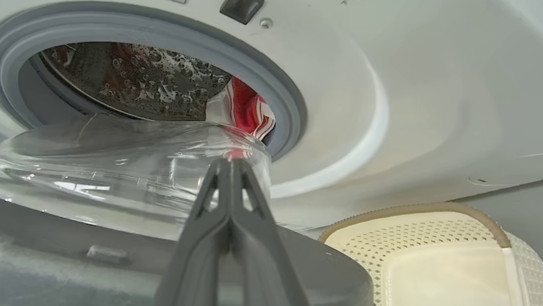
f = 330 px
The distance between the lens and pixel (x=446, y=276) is 53 centimetres.
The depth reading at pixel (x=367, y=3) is 20 centimetres.
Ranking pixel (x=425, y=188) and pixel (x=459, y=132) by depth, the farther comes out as pixel (x=425, y=188).
